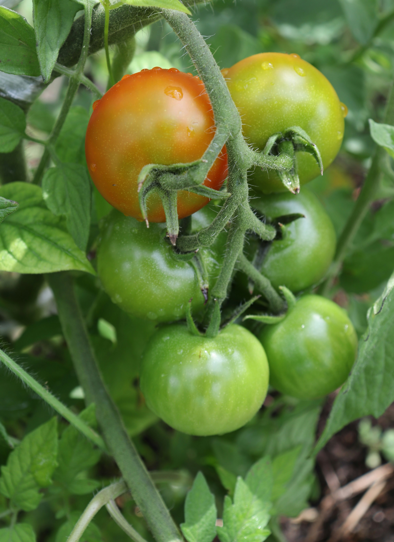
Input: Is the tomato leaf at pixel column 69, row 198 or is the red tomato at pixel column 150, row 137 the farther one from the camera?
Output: The tomato leaf.
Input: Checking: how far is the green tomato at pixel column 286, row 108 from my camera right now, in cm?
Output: Approximately 28.4 centimetres.
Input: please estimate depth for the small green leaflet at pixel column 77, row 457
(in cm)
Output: Approximately 31.6 centimetres.
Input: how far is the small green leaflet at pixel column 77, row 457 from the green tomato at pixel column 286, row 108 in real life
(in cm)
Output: Approximately 18.9 centimetres.
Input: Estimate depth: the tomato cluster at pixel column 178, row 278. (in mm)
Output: Approximately 294 millimetres.
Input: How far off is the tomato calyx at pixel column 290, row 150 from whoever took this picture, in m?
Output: Approximately 0.282 metres.
